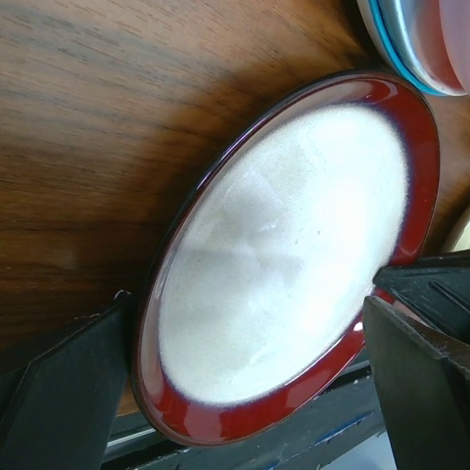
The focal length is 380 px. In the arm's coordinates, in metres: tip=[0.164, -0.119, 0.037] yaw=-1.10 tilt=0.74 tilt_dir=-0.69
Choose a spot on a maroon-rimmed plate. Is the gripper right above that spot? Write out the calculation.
Maroon-rimmed plate: at (190, 421)
Spot straight below the gripper: (217, 273)
Offset right in the image ≈ -0.027 m
Offset up in the image ≈ -0.069 m
Image right, in the arm's axes = (cos(yaw), sin(yaw)) = (cos(-1.10), sin(-1.10)) = (0.454, -0.891)
Image up, in the arm's axes = (-sin(yaw), cos(yaw)) = (0.891, 0.454)
Move = offset right · image right + offset up · image up = -0.027 · (0.454, -0.891) + (-0.069) · (0.891, 0.454) = (-0.074, -0.007) m
Goal = tip + move = (0.164, -0.119) + (-0.074, -0.007) = (0.090, -0.126) m
Distance to move = √((-0.074)² + (-0.007)²) = 0.074 m
Lined up (within 0.02 m)? 0.074 ≥ 0.02, so no
